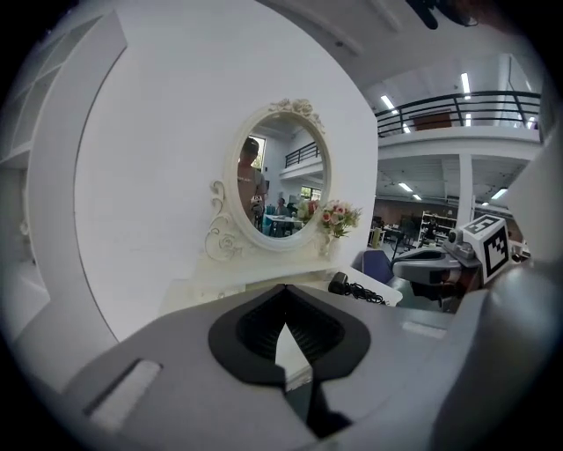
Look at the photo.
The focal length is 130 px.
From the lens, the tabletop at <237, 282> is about 40 cm away.
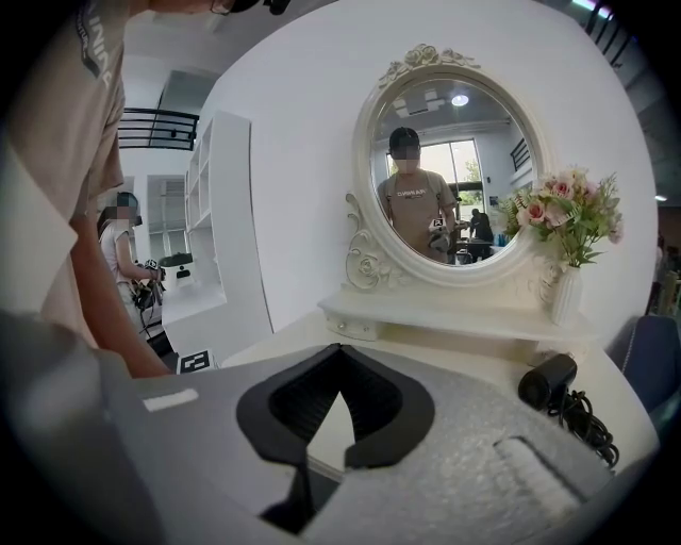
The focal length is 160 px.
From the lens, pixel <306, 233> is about 63 cm away.
